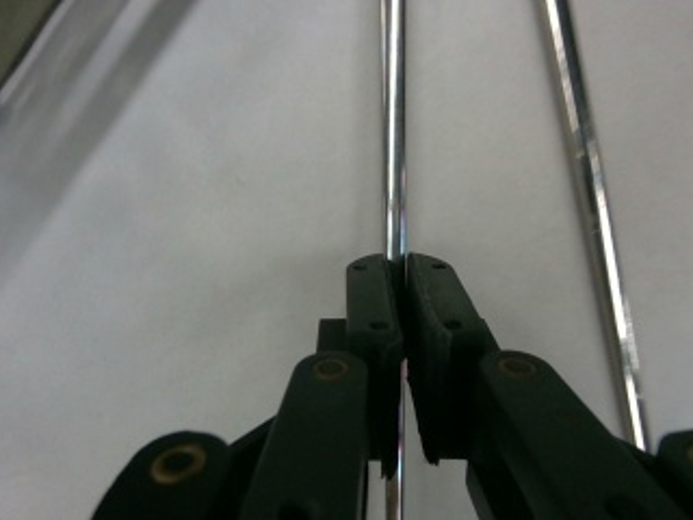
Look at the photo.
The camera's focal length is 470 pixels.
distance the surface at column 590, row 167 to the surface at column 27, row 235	6 inches
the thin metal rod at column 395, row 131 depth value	5 inches
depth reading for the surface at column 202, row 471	2 inches
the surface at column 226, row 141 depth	5 inches
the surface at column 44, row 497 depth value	5 inches
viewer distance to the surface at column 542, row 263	5 inches
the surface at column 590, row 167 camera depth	5 inches
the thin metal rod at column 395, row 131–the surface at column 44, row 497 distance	5 inches
